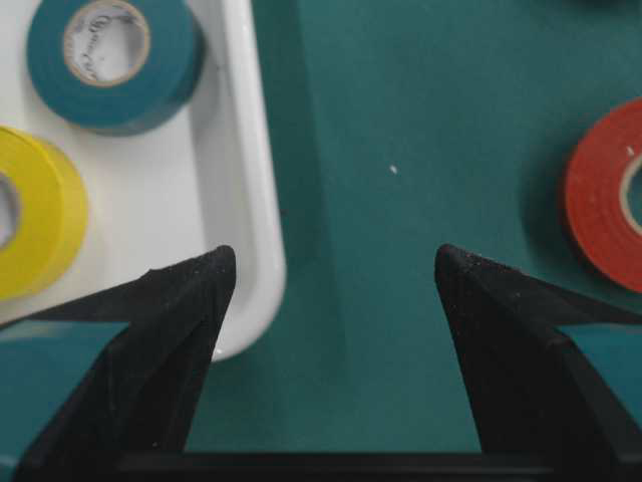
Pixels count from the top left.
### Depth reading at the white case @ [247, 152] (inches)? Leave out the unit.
9.0

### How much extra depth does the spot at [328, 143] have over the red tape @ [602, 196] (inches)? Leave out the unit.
1.4

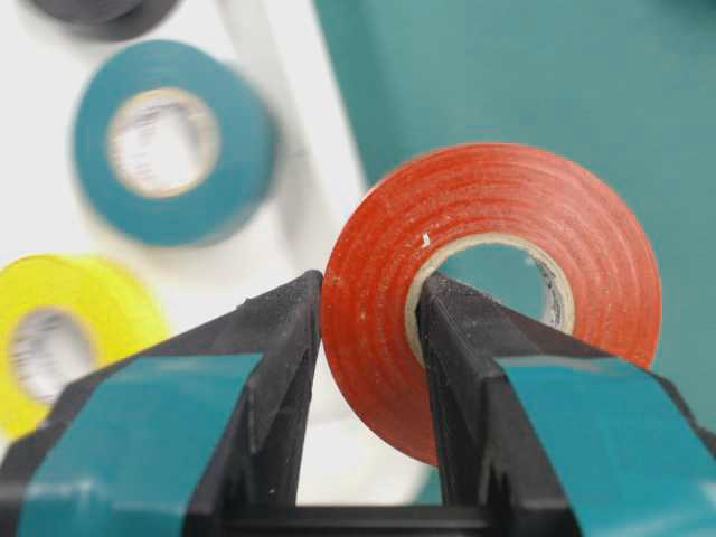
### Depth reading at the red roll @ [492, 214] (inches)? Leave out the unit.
5.8

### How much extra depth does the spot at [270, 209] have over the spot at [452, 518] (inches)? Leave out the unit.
7.1

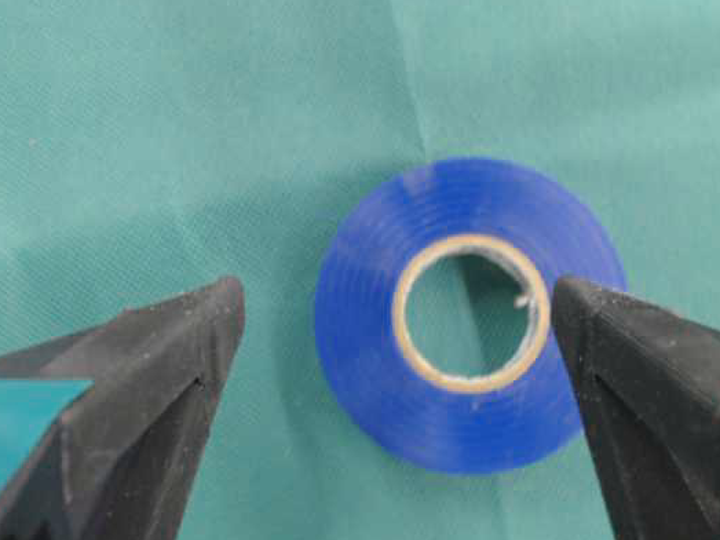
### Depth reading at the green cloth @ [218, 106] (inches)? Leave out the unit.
9.0

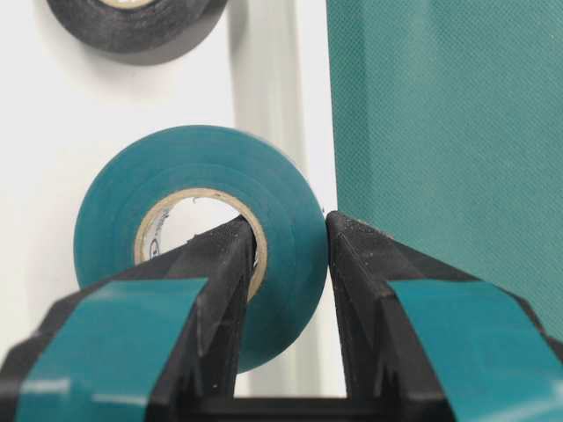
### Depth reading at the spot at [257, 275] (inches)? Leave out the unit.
6.0

